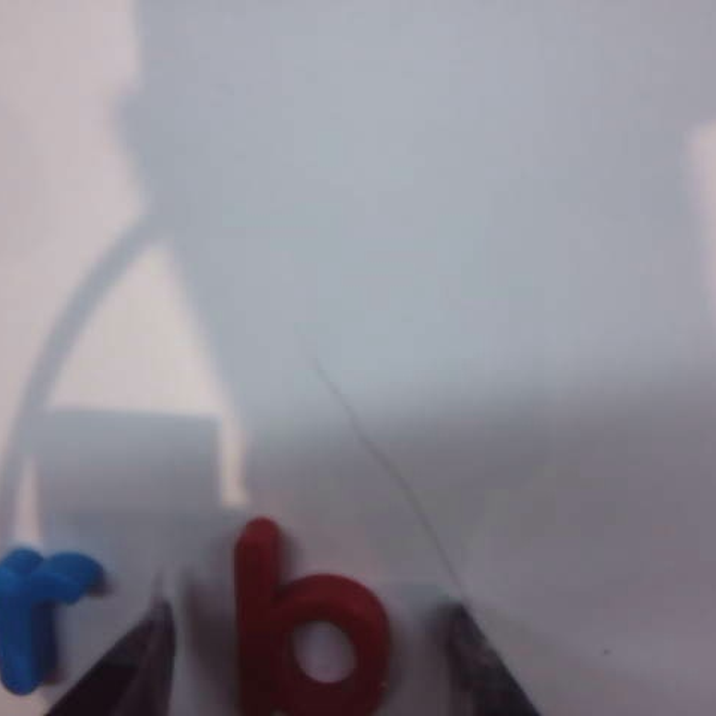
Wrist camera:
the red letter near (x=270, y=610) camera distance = 0.10 m.
